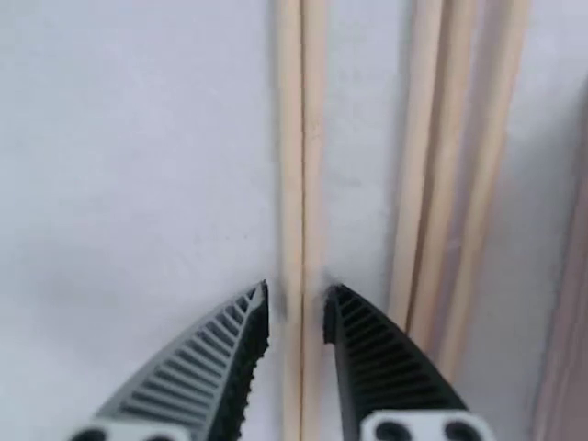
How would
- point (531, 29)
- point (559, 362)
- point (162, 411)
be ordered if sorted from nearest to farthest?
1. point (162, 411)
2. point (531, 29)
3. point (559, 362)

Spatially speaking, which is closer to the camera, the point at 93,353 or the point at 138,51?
the point at 138,51

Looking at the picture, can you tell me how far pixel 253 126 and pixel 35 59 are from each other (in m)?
0.061

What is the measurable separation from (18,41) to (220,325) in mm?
93

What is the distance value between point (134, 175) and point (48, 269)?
43 millimetres

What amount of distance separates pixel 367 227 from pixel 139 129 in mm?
72

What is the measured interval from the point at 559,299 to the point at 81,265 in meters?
0.149

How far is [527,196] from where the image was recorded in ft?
0.393

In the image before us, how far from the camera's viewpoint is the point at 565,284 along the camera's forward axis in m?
0.126

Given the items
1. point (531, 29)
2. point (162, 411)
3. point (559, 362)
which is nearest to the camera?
point (162, 411)

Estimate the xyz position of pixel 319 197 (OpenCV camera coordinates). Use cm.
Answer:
(0.7, -0.7, 12.2)

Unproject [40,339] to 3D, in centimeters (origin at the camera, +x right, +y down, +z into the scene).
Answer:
(-8.5, 3.9, 13.8)

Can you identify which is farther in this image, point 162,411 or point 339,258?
point 339,258

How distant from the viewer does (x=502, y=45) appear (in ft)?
0.349

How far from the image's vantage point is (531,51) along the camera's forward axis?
109 millimetres

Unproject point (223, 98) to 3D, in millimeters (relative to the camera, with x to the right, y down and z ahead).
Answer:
(-20, -34, 115)

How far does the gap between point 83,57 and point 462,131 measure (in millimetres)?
105

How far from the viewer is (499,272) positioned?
12.7 centimetres

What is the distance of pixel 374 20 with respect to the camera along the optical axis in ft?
0.352

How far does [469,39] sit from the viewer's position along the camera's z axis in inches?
4.13

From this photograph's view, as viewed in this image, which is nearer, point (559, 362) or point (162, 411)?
point (162, 411)

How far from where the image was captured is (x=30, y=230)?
0.127 m

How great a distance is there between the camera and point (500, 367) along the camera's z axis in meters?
0.136
